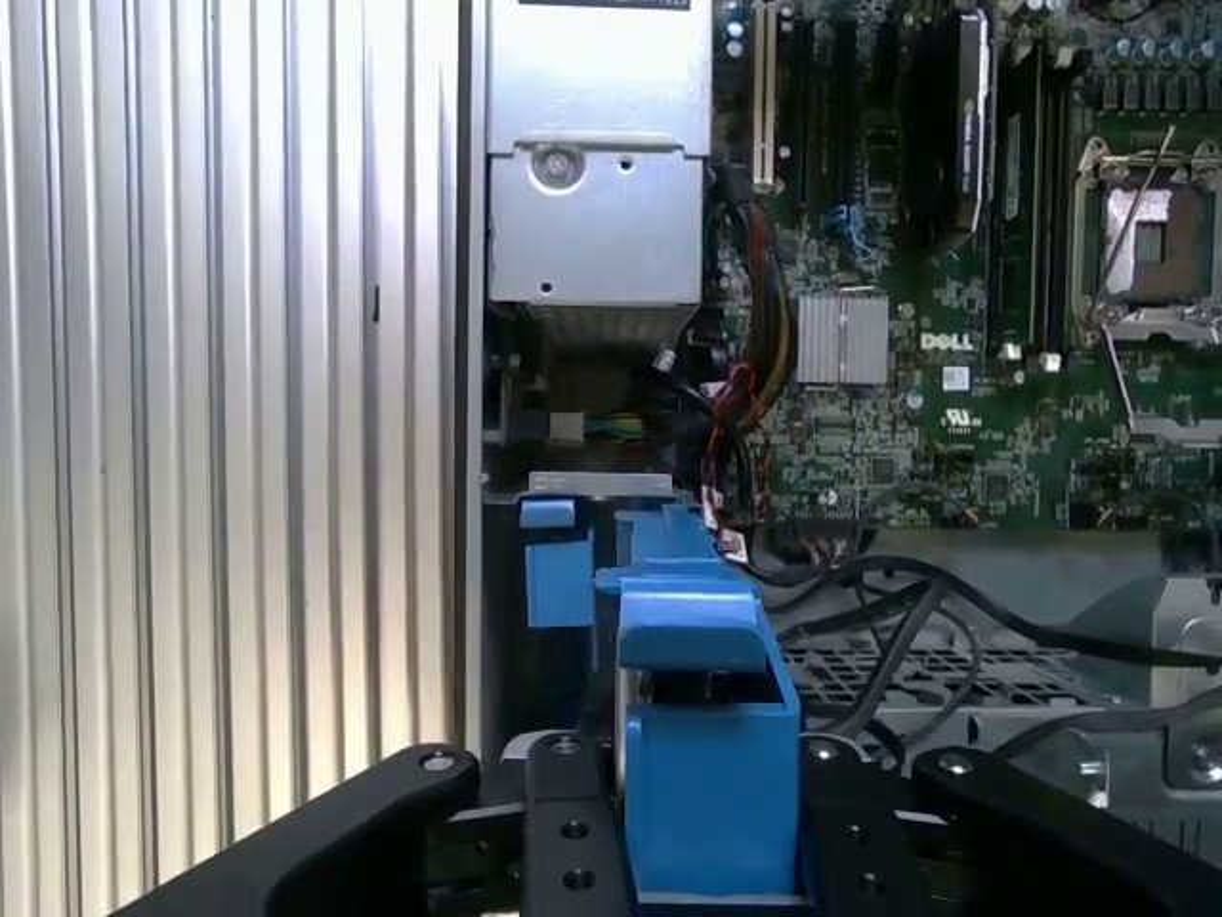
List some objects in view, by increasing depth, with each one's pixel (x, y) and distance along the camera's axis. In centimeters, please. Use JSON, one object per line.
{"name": "black cable", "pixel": [867, 703], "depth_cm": 20.4}
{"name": "black cable", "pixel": [1138, 721], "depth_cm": 27.1}
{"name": "black cable", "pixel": [915, 738], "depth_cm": 30.1}
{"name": "green computer motherboard", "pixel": [1058, 365], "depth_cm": 36.0}
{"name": "black cable", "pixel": [890, 604], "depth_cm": 38.2}

